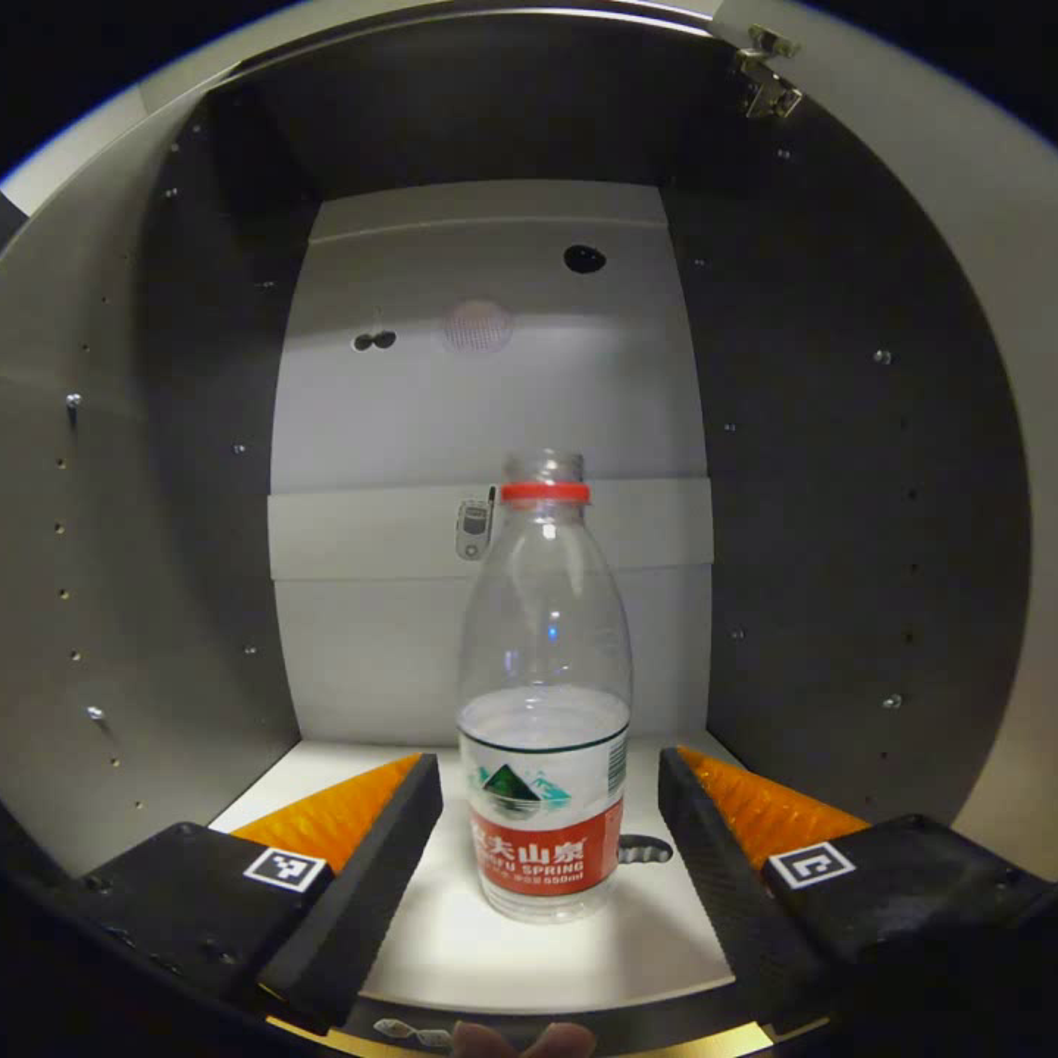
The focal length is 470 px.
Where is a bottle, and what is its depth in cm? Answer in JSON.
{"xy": [544, 663], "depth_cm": 14.2}
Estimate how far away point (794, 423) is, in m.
0.23
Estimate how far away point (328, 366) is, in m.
0.34
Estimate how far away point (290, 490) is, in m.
0.33
